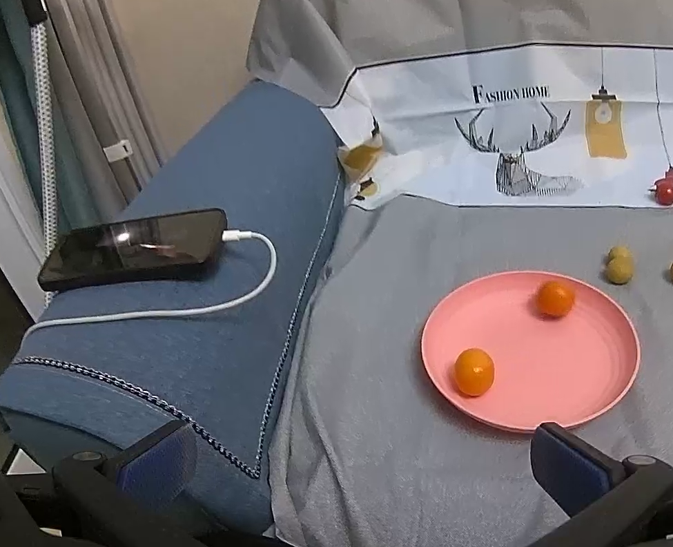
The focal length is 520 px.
(1) Range to the blue armrest at (x=216, y=338), in centimetres? Number only.
Solution: 36.2
(2) Where along the depth axis is the pink plate at (x=561, y=373), counting from the camera, in centimetres? Number only.
Solution: 41.5
(3) the black phone at (x=133, y=248) or the point at (x=163, y=180) nearer to camera
Solution: black phone at (x=133, y=248)
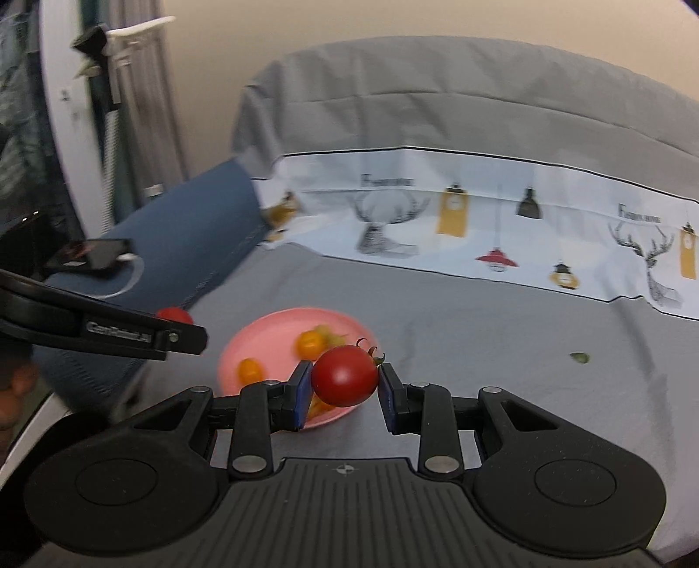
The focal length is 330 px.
(4) Range to the plate at (x=262, y=339), in centimetres? Number only.
Solution: 44.7
(5) Where along the depth axis is the point at (x=292, y=541), counting from the camera, in centimetres? Number only.
Solution: 3.8
(6) the point at (x=179, y=119) or the point at (x=233, y=271) nearer to camera
Solution: point at (x=233, y=271)
